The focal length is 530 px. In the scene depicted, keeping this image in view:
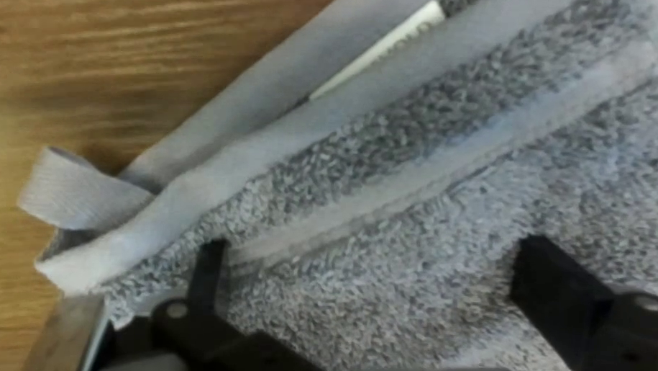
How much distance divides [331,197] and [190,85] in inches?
2.05

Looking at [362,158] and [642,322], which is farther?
[362,158]

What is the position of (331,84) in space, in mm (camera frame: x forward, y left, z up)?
(147, 0, 28)

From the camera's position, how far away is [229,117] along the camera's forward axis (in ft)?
0.48

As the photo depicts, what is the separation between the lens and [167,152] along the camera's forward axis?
0.15m

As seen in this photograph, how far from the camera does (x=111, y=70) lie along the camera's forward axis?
0.482 ft

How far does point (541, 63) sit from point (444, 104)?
2.7 centimetres

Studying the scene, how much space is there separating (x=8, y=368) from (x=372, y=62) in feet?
0.54

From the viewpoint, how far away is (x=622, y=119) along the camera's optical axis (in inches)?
6.01

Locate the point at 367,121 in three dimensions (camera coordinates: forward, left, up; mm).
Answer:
(147, -10, 18)

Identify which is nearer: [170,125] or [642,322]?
[642,322]

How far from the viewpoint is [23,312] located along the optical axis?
0.17m

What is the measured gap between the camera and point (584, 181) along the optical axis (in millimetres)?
158

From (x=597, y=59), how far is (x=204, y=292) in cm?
11.9

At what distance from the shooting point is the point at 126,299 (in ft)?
0.50

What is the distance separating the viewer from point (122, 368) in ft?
0.34

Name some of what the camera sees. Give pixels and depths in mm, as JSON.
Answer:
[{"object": "towel", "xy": [413, 224], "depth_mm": 155}]
